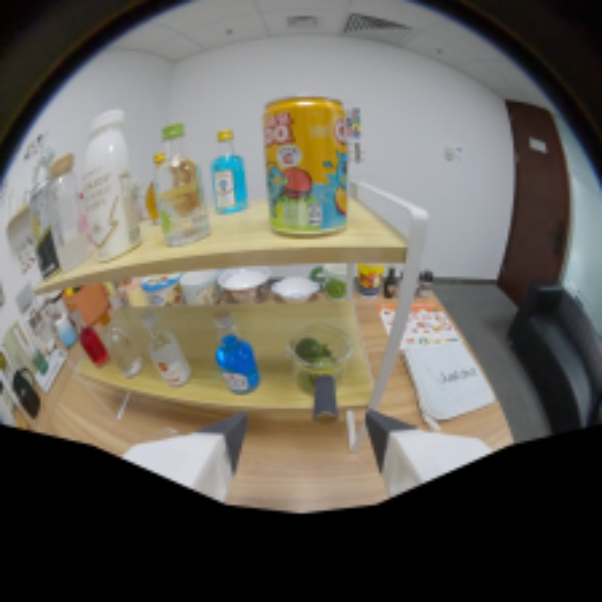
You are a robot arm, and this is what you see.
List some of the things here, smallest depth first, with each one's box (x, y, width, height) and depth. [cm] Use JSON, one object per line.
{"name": "yellow soda can", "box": [263, 97, 84, 139], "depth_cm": 10.8}
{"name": "clear glass bottle", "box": [156, 124, 54, 123], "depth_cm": 14.3}
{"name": "wooden two-tier shelf", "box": [35, 199, 373, 209], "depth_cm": 15.2}
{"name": "blue liquid bottle", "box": [215, 312, 46, 83], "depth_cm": 21.6}
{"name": "blue liquid bottle", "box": [212, 129, 35, 86], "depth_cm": 21.9}
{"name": "clear glass bottle", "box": [142, 312, 49, 75], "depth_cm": 22.2}
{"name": "clear glass bottle", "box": [145, 153, 19, 73], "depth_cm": 22.3}
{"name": "clear glass bottle", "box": [99, 296, 43, 83], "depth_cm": 22.4}
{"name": "glass pot with handle", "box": [288, 322, 64, 100], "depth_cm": 22.8}
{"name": "white ceramic bowl", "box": [218, 266, 53, 38], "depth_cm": 63.3}
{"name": "white ceramic bowl", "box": [271, 277, 49, 27], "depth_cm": 66.9}

